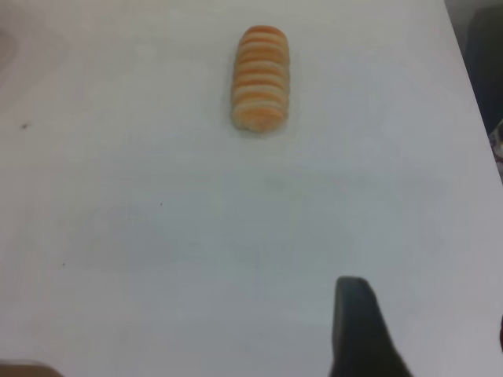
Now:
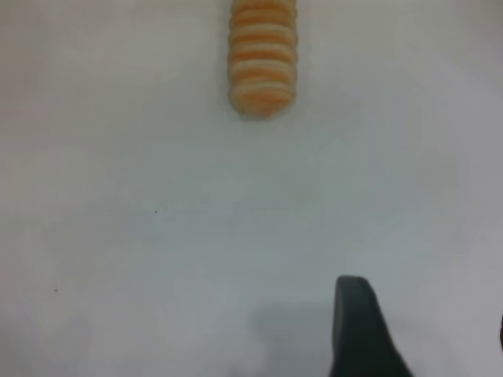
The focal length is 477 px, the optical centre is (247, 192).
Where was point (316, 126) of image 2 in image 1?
[306, 143]
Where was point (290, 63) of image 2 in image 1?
[283, 90]
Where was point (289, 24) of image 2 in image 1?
[283, 64]
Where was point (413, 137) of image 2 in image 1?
[392, 155]
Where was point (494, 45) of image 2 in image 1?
[459, 90]
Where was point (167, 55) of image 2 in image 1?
[180, 87]
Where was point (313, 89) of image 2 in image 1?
[303, 117]
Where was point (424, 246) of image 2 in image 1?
[405, 243]
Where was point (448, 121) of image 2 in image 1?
[422, 145]
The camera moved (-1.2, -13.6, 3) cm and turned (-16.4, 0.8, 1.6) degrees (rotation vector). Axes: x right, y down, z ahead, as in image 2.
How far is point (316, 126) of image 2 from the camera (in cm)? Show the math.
In image 1: (306, 143)
Lens distortion: small
With the camera's turn undone = (306, 143) rotated by (16.4, -0.8, -1.6) degrees = (300, -5)
Shift in y = -5 - 126 = -131 px
Pixels from centre = -5 - 192 = -197 px
Depth = (focal length · move down - pixels from centre · move ahead) / shift = (477 · (-13.6) - (-197) · 3) / (-131) = (-6487.2 - (-591)) / (-131) = -5896.2 / (-131) = 45.0 cm
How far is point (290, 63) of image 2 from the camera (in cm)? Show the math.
In image 1: (283, 90)
Lens distortion: small
With the camera's turn undone = (283, 90) rotated by (16.4, -0.8, -1.6) degrees = (275, -68)
Shift in y = -68 - 63 = -131 px
Pixels from centre = -68 - 192 = -260 px
Depth = (focal length · move down - pixels from centre · move ahead) / shift = (477 · (-13.6) - (-260) · 3) / (-131) = (-6487.2 - (-780)) / (-131) = -5707.2 / (-131) = 43.6 cm
